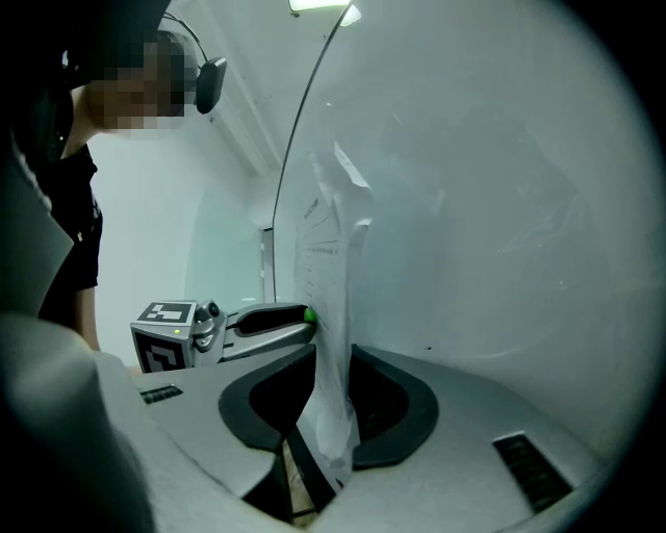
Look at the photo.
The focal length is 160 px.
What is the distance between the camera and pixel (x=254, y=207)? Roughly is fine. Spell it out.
one hundred eighty-eight centimetres
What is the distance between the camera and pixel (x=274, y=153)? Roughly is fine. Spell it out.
one hundred seventy-nine centimetres
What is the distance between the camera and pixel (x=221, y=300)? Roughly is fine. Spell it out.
one hundred nine centimetres
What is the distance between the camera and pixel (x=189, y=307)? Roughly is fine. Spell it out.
fourteen centimetres
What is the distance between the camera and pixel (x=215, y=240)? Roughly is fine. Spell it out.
one hundred thirteen centimetres
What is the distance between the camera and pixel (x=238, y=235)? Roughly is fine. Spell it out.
one hundred forty centimetres
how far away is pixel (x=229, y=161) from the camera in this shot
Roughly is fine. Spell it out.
one hundred sixty centimetres
